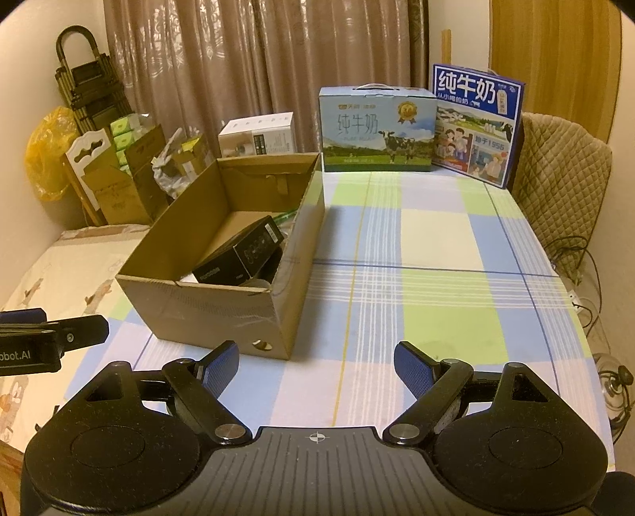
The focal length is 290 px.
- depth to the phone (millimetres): no phone in view
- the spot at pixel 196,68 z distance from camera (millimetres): 1298
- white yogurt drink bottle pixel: not in frame
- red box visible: no
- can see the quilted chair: yes
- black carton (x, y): 242,253
